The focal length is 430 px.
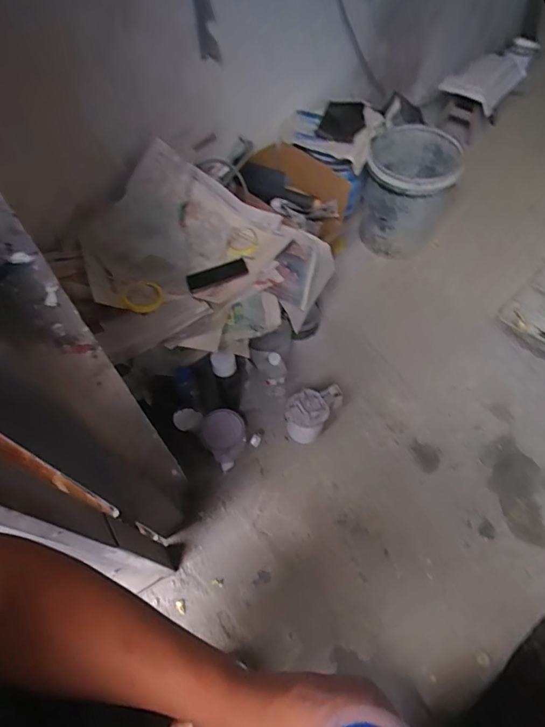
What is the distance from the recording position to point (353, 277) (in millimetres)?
1616

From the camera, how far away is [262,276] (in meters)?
1.159

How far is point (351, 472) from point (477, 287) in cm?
92.1

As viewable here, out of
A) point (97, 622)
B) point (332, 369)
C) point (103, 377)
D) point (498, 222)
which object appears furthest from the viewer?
point (498, 222)

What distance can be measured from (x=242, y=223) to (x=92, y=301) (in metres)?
0.461

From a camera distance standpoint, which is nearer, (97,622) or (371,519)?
(97,622)

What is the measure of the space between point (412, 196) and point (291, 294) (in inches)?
24.68

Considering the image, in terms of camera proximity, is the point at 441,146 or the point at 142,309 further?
the point at 441,146

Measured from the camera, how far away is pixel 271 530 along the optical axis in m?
1.183

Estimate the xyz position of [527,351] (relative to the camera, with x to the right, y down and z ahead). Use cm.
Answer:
(90.1, -4.1, 152.9)

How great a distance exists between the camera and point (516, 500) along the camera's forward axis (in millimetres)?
1227

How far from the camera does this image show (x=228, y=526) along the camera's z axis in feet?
3.904

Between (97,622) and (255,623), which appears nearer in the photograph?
(97,622)

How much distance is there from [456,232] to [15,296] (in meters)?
1.757

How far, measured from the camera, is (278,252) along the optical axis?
1184 millimetres

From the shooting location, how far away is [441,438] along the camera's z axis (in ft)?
4.357

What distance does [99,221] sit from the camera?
3.395 ft

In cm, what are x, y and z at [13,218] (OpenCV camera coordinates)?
(-25.5, -14.3, 42.6)

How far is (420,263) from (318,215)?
19.62 inches

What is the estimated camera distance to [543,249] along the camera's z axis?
5.876 ft

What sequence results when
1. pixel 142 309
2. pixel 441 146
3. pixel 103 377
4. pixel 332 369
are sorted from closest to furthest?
pixel 103 377, pixel 142 309, pixel 332 369, pixel 441 146

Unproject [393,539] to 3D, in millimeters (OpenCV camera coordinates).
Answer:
(324, 471, 1158)

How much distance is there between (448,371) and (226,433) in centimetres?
78.3
